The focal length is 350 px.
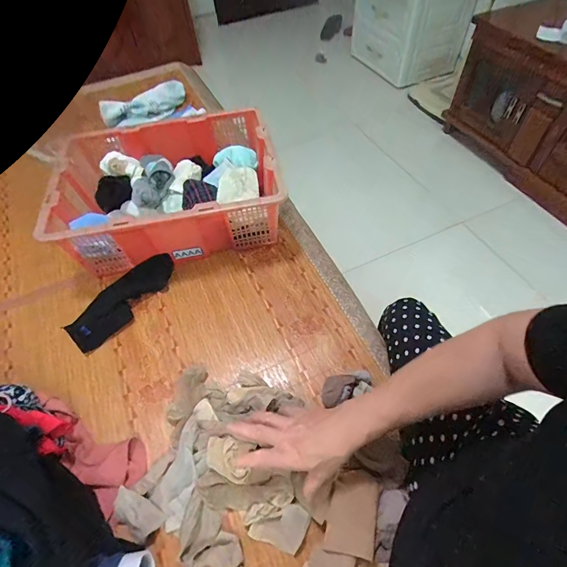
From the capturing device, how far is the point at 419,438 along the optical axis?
506mm

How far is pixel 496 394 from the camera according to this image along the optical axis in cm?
37.0

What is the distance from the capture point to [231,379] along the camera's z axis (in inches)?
24.61

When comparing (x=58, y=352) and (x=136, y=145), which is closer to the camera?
(x=58, y=352)

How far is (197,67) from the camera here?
2.032m

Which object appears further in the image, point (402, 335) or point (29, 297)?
point (29, 297)

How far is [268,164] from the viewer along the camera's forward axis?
72.8 cm

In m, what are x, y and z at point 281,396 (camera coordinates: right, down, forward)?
(-0.003, 0.186, 0.575)

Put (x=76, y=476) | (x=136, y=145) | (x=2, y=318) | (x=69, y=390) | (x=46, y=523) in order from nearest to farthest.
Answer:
(x=46, y=523), (x=76, y=476), (x=69, y=390), (x=2, y=318), (x=136, y=145)

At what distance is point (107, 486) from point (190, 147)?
2.455 ft

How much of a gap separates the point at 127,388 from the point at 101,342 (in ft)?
0.376

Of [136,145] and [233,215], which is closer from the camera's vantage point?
[233,215]

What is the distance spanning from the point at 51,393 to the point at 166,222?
367 mm

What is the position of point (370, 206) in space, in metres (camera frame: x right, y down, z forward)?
(0.358, -0.314, 1.432)

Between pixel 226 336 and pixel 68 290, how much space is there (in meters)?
0.362

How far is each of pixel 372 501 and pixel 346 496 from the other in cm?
3.5

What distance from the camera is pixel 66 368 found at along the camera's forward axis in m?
0.647

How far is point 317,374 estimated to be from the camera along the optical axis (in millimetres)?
627

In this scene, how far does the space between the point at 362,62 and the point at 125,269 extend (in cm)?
173.3

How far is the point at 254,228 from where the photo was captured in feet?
2.422

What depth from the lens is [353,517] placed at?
0.457m

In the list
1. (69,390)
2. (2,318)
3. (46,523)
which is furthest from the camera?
(2,318)

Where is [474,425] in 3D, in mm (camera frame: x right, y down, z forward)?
(260, 193, 470)
